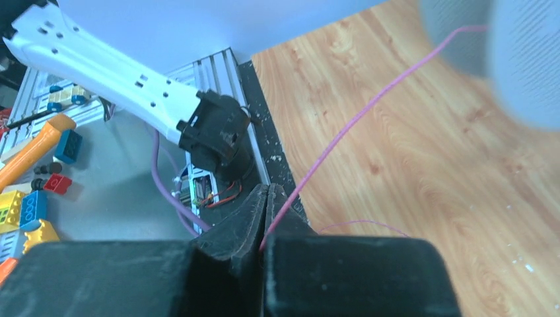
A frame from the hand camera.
[request] From where this photo was taken, how far away is the table at (364, 224)? Roughly is fine. Say it as you would aloud.
[reply] Fifteen inches
[request] Tell me the distance between the table at (364, 224) and the blurred spool at (522, 59). Roughly is fine. Say it as you would aloud.
[reply] Eleven inches
[request] Say the depth of the blurred spool at (522, 59). Roughly is fine. Say it as you would aloud.
[reply] Five inches
[request] Let me know the depth of pixel (149, 162). Roughly is fine. Say it as you would aloud.
[reply] Twenty inches
[request] Which sits closer to the camera, pixel (47, 184) or pixel (86, 273), in this frame?
[reply] Pixel (86, 273)
[request] What's the camera's distance to pixel (17, 177)? Roughly is fine. Say it as you would aloud.
[reply] Twenty-two inches
[request] Is the distance from the camera to pixel (176, 13) smaller than the distance from the camera to pixel (536, 298)? Yes or no?
[reply] No
